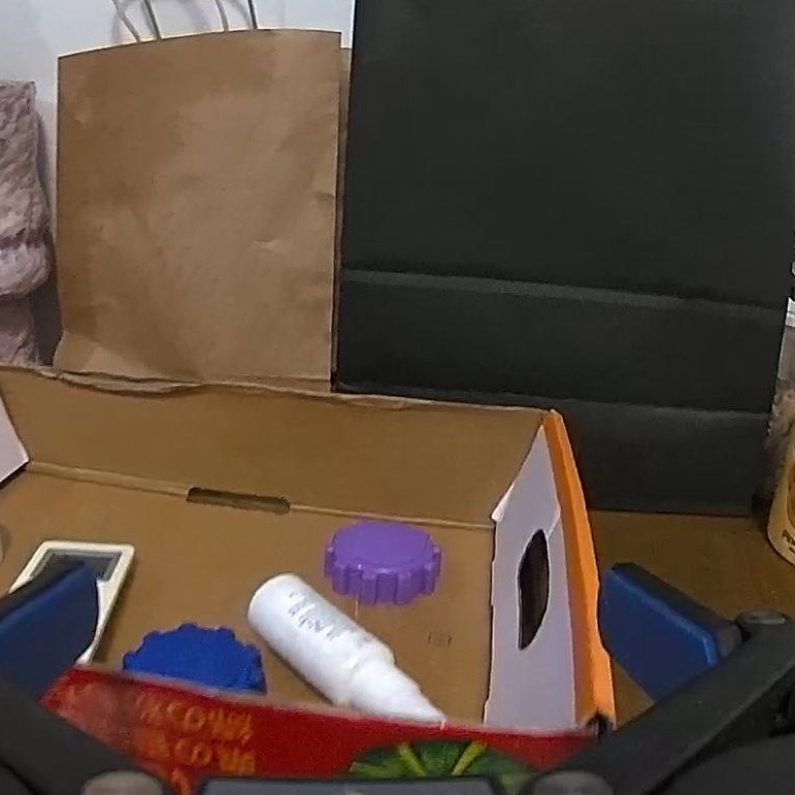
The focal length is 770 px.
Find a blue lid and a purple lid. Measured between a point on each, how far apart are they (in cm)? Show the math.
Blue lid: pixel (194, 656), depth ≈ 26.3 cm
Purple lid: pixel (379, 560), depth ≈ 33.7 cm
Offset in the image plane ≈ 7.3 cm
Depth offset = 33.7 − 26.3 = 7.4 cm
Distance = √(offset in the image plane² + depth offset²) = √(7.3² + 7.4²) = 10.4 cm
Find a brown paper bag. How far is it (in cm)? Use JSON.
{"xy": [194, 220], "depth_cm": 46.0}
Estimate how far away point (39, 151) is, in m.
0.525
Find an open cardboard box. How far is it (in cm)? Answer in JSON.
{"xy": [565, 470], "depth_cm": 30.5}
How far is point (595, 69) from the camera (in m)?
0.363
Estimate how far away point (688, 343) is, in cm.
39.3
